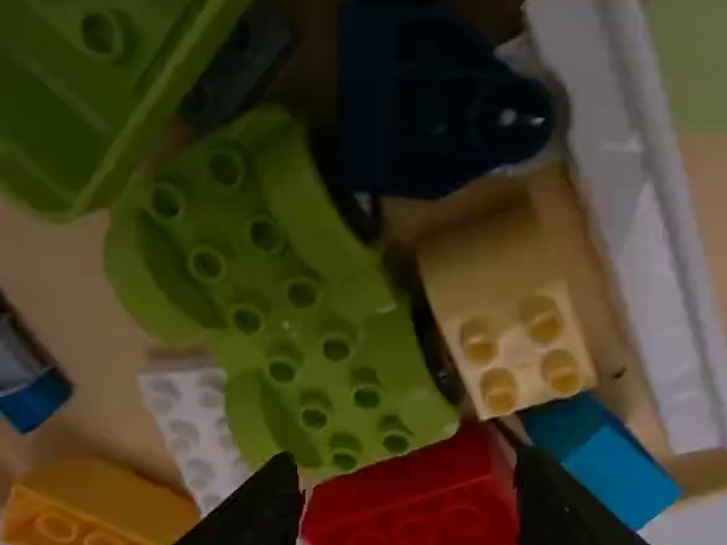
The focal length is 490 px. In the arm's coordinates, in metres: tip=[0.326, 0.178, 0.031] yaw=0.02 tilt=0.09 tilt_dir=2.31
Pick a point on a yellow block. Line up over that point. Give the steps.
Yellow block: at (493, 278)
Where the gripper would land: (415, 395)
Offset right in the image ≈ 0.019 m
Offset up in the image ≈ 0.028 m
Image right, in the arm's axes = (cos(yaw), sin(yaw)) = (cos(0.02), sin(0.02)) = (1.000, 0.020)
Image up, in the arm's axes = (-sin(yaw), cos(yaw)) = (-0.020, 1.000)
Move = offset right × image right + offset up × image up = 0.019 × (1.000, 0.020) + 0.028 × (-0.020, 1.000) = (0.018, 0.028) m
Goal = tip + move = (0.326, 0.178) + (0.018, 0.028) = (0.344, 0.206) m
Length of the move = √(0.018² + 0.028²) = 0.033 m
Already lined up (within 0.02 m)? 0.033 ≥ 0.02, so no
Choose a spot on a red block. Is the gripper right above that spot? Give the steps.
Red block: at (427, 512)
Where the gripper would land: (415, 395)
Offset right in the image ≈ 0.003 m
Offset up in the image ≈ -0.044 m
Image right, in the arm's axes = (cos(yaw), sin(yaw)) = (cos(0.02), sin(0.02)) = (1.000, 0.020)
Image up, in the arm's axes = (-sin(yaw), cos(yaw)) = (-0.020, 1.000)
Move = offset right × image right + offset up × image up = 0.003 × (1.000, 0.020) + (-0.044) × (-0.020, 1.000) = (0.004, -0.044) m
Goal = tip + move = (0.326, 0.178) + (0.004, -0.044) = (0.330, 0.134) m
Length of the move = √(0.004² + (-0.044)²) = 0.044 m
Lined up (within 0.02 m)? 0.044 ≥ 0.02, so no
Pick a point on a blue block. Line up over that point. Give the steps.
Blue block: at (31, 404)
Where the gripper would land: (415, 395)
Offset right in the image ≈ -0.119 m
Offset up in the image ≈ -0.018 m
Image right, in the arm's axes = (cos(yaw), sin(yaw)) = (cos(0.02), sin(0.02)) = (1.000, 0.020)
Image up, in the arm's axes = (-sin(yaw), cos(yaw)) = (-0.020, 1.000)
Move = offset right × image right + offset up × image up = -0.119 × (1.000, 0.020) + (-0.018) × (-0.020, 1.000) = (-0.119, -0.020) m
Goal = tip + move = (0.326, 0.178) + (-0.119, -0.020) = (0.207, 0.158) m
Length of the move = √((-0.119)² + (-0.020)²) = 0.121 m
Already lined up (within 0.02 m)? 0.121 ≥ 0.02, so no
